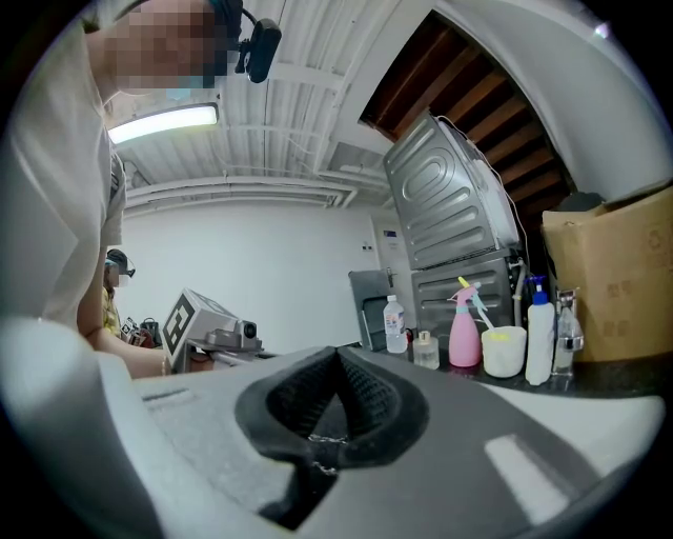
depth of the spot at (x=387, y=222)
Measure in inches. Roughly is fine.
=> Looking through the camera, the spot at (x=387, y=222) is about 114 inches away.
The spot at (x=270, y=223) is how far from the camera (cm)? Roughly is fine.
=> Seen from the camera, the spot at (x=270, y=223) lies at a depth of 209 centimetres.
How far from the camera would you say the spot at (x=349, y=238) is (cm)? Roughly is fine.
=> The depth of the spot at (x=349, y=238) is 250 centimetres.
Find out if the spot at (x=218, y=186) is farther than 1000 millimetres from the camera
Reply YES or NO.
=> YES
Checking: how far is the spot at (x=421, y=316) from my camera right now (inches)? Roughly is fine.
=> The distance from the camera to the spot at (x=421, y=316) is 32 inches.
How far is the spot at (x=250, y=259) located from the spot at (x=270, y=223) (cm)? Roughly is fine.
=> The straight-line distance between the spot at (x=250, y=259) and the spot at (x=270, y=223) is 58 centimetres.
